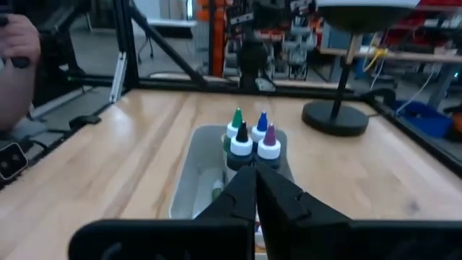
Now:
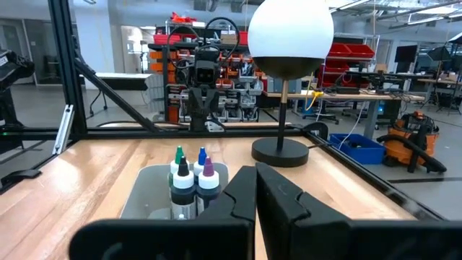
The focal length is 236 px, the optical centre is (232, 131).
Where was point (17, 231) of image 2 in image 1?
[86, 173]
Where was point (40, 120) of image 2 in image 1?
[95, 64]
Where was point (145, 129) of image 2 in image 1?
[194, 82]
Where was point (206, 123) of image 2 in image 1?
[256, 81]
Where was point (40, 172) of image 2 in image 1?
[100, 119]
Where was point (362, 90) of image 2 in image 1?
[437, 50]
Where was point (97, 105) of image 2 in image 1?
[145, 53]
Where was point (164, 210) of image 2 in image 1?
[216, 170]
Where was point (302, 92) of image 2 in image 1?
[361, 49]
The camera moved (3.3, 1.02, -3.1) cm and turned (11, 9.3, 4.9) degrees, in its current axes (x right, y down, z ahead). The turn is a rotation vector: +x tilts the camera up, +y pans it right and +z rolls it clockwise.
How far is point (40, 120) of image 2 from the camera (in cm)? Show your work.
In image 1: (95, 64)
Lens distortion: small
Without the rotation = (95, 64) rotated by (-11, -9.3, -4.9) degrees = (40, 121)
Disparity in y = 121 - 120 = 1 px, too small to triangulate
Depth ≈ 284.7 cm
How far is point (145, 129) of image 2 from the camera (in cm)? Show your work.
In image 1: (194, 82)
Lens distortion: small
Without the rotation = (194, 82) rotated by (-11, -9.3, -4.9) degrees = (152, 132)
Disparity in x = 152 - 145 = 7 px, too small to triangulate
Depth ≈ 73.7 cm
